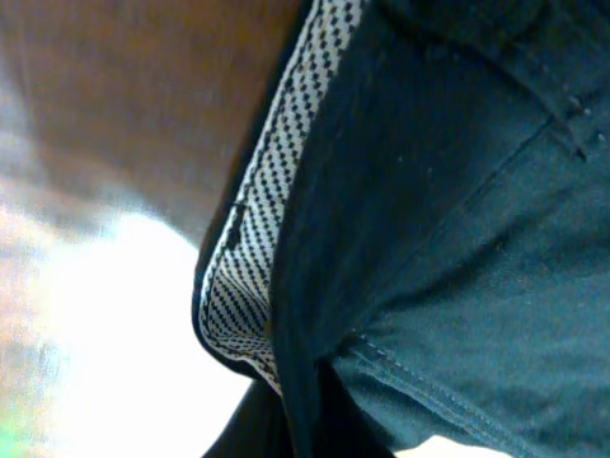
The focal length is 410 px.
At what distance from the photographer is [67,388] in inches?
4.00

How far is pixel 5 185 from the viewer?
0.064 meters

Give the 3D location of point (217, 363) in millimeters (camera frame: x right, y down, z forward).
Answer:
(-22, 34, 104)

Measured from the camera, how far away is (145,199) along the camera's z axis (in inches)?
2.78

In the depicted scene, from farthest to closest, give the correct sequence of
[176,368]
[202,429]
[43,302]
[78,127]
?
[202,429], [176,368], [43,302], [78,127]

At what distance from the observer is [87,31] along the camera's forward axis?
0.174 feet

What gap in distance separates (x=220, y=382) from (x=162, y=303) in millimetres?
36

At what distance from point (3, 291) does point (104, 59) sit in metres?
0.052

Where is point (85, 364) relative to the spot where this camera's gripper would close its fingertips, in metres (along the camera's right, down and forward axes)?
(-0.050, -0.002, 0.002)

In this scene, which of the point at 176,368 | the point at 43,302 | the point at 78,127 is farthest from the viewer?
the point at 176,368

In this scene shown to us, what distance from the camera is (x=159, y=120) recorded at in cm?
6.2

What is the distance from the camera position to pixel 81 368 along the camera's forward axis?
0.319 ft

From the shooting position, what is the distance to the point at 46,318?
8.5cm

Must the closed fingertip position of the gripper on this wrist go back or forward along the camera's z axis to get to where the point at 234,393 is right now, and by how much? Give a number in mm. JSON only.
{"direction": "forward", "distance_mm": 20}

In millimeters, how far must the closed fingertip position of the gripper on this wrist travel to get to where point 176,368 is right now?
31

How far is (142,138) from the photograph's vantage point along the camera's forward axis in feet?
0.208

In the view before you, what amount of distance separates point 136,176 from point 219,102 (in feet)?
0.063

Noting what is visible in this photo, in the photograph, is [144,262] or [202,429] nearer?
[144,262]

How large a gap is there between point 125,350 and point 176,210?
0.044 m

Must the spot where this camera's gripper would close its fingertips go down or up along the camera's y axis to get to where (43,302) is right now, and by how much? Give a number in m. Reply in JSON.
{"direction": "up", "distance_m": 0.019}

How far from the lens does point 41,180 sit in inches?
2.56

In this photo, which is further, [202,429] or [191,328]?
[202,429]

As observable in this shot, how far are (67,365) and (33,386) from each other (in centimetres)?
1.2

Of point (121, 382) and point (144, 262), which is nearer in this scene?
point (144, 262)

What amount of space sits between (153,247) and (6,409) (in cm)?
6.8

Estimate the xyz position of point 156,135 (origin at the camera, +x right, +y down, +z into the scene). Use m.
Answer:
(-0.023, -0.014, 0.063)

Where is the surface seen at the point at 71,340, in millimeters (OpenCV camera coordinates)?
(-52, 25, 90)
